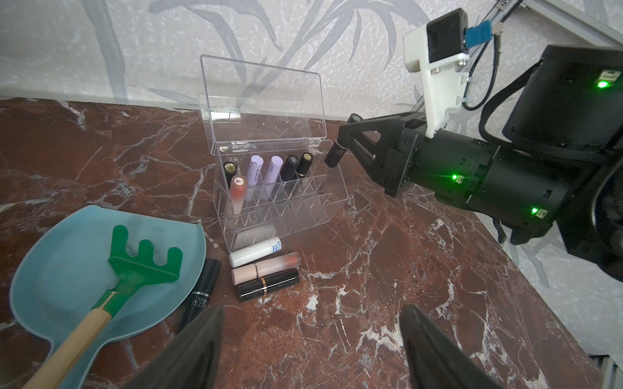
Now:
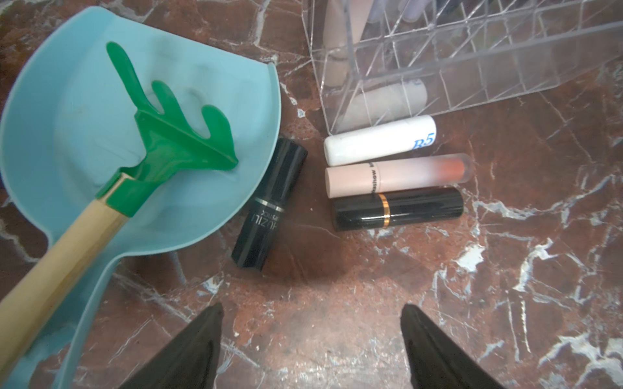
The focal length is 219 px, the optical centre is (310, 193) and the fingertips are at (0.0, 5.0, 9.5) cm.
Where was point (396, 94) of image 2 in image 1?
[260, 230]
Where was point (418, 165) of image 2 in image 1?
[276, 260]
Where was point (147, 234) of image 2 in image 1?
[117, 331]
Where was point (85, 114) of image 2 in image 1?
[64, 266]
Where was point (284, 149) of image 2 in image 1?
[210, 263]
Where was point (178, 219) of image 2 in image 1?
[137, 319]
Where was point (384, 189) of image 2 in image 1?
[262, 274]
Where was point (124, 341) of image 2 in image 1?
out of view
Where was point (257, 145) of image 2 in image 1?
[191, 265]
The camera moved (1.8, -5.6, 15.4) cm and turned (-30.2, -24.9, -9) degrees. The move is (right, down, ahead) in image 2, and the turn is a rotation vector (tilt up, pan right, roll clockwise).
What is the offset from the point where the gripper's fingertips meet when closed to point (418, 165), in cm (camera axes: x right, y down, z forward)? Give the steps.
Match in image 1: (276, 260)
Lens distortion: small
Corrected for the turn = (276, 260) rotated by (30.2, 24.9, 9) degrees = (374, 142)
Shift in x = 374 − 418 = -44 px
Pixels from centre = 374 − 310 = 64 px
Depth = (focal length × move right − pixels from centre × move ahead) ÷ shift = (219 × 1.8 − 64 × 15.4) ÷ (-44) = (394.2 − 985.6) ÷ (-44) = -591.4 ÷ (-44) = 13.4 cm
Right of the camera = (x − centre x) × depth ÷ focal length = (418 − 310) × 13.4 ÷ 219 = 6.6 cm
Down from the camera = (y − centre y) × depth ÷ focal length = (165 − 193) × 13.4 ÷ 219 = -1.7 cm
From the fingertips = (right, down, depth) − fingertips = (6.6, -1.7, 13.4) − (0.0, 5.0, 9.5) = (6.6, -6.7, 3.9) cm
Between the fingers? no
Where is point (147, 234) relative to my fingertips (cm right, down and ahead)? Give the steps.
Match in image 1: (117, 331)
Lens distortion: small
Corrected for the turn = (117, 331) rotated by (30.2, 24.9, 9) degrees = (252, 172)
Shift in x = 252 − 147 = 105 px
Pixels from centre = 252 − 310 = -58 px
Depth = (focal length × move right − pixels from centre × move ahead) ÷ shift = (219 × 1.8 − (-58) × 15.4) ÷ 105 = (394.2 − (-893.2)) ÷ 105 = 1287.4 ÷ 105 = 12.3 cm
Right of the camera = (x − centre x) × depth ÷ focal length = (147 − 310) × 12.3 ÷ 219 = -9.2 cm
Down from the camera = (y − centre y) × depth ÷ focal length = (234 − 193) × 12.3 ÷ 219 = 2.3 cm
From the fingertips = (right, down, depth) − fingertips = (-9.2, 2.3, 12.3) − (0.0, 5.0, 9.5) = (-9.2, -2.7, 2.8) cm
Between the fingers? no
